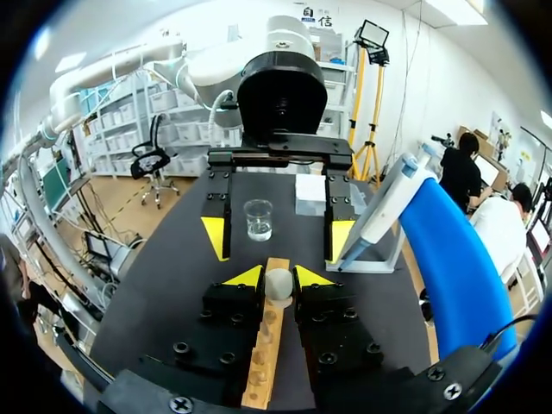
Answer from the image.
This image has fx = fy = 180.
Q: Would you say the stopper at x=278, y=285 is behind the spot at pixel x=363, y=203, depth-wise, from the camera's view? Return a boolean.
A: false
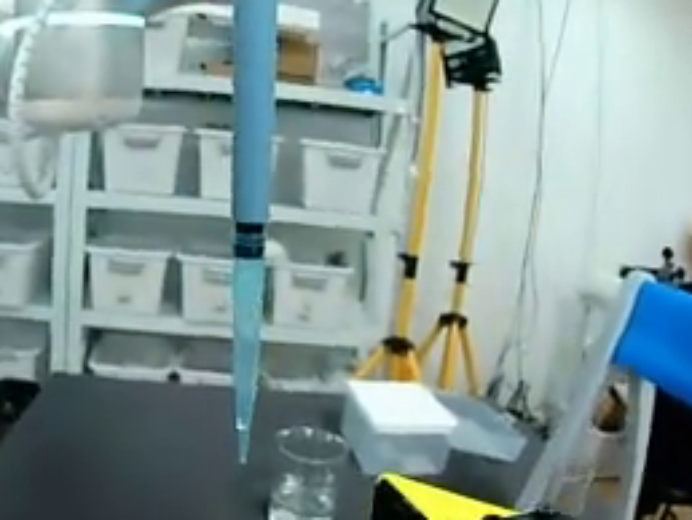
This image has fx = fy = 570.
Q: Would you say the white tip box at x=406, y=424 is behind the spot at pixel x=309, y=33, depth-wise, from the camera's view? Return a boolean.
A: false
